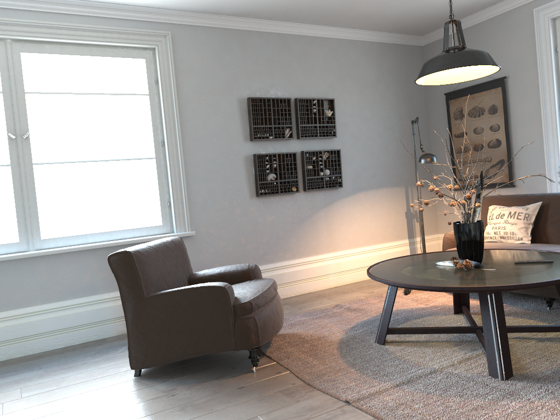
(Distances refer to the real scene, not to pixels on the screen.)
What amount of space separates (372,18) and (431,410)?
4.00 metres

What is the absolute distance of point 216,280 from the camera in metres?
3.50

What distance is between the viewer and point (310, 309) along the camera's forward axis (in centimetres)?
427

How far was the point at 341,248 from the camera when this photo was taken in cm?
523

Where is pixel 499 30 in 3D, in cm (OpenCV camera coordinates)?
(226, -181, 499)

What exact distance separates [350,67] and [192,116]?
1.95 metres

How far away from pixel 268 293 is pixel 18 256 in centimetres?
199

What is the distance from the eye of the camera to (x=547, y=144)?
4645 millimetres

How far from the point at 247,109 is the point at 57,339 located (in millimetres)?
2601

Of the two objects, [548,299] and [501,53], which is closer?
[548,299]

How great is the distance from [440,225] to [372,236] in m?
1.04

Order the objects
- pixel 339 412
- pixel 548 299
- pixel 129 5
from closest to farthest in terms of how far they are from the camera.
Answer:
pixel 339 412
pixel 548 299
pixel 129 5

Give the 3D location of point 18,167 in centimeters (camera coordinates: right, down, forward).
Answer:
(-203, -30, 375)

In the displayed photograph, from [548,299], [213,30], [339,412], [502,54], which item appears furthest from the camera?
[502,54]

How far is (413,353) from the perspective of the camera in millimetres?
2915

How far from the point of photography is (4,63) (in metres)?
3.72

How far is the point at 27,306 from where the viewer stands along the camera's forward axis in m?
3.73

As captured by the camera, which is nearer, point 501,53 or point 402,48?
point 501,53

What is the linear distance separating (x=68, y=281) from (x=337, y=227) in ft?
8.85

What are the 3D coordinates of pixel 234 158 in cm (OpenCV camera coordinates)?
(-43, -46, 463)

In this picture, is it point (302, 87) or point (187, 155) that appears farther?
point (302, 87)

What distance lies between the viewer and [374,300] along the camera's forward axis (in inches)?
167

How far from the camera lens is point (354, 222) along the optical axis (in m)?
5.32
